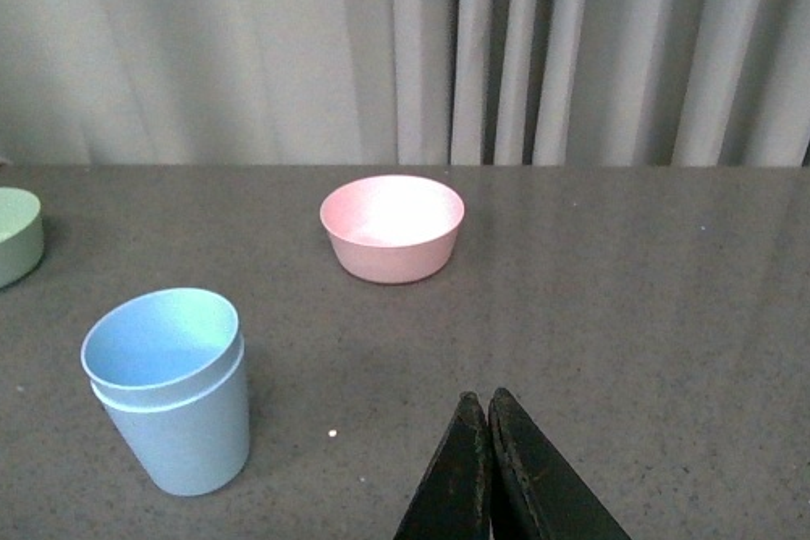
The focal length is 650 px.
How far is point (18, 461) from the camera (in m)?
0.374
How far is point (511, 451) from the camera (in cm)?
8.2
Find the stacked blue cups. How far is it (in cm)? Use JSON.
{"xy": [170, 390], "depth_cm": 29.8}
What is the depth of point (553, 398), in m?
0.415
